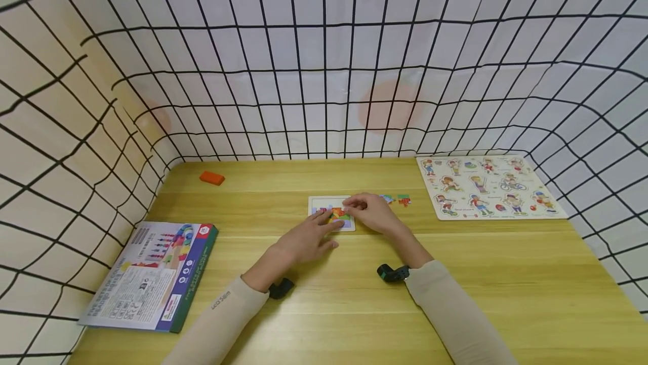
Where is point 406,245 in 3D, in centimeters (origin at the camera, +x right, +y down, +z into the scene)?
(16.5, 13.0, 46.0)

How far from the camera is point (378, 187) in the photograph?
2.089ft

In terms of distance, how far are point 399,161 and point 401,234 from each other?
0.976 feet

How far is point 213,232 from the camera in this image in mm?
537

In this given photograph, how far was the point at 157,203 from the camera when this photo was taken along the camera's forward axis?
0.613m

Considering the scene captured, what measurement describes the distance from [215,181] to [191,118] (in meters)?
0.184

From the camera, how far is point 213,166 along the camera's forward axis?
69.5cm

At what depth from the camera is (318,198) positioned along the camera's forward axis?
615mm

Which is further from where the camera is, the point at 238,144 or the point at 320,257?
the point at 238,144

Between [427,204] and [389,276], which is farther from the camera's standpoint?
[427,204]

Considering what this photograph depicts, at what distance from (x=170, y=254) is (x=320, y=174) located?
399 millimetres

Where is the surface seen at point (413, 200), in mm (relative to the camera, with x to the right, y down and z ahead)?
(236, 47, 607)

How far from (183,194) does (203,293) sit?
0.927 ft

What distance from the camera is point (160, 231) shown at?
52.4 centimetres

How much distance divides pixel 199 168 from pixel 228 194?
5.79 inches

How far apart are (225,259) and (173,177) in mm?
314

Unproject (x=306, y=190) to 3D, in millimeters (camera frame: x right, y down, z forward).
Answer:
(-32, 19, 638)

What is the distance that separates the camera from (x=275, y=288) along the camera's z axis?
1.498 ft

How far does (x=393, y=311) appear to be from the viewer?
1.448ft

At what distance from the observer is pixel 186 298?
0.451 m
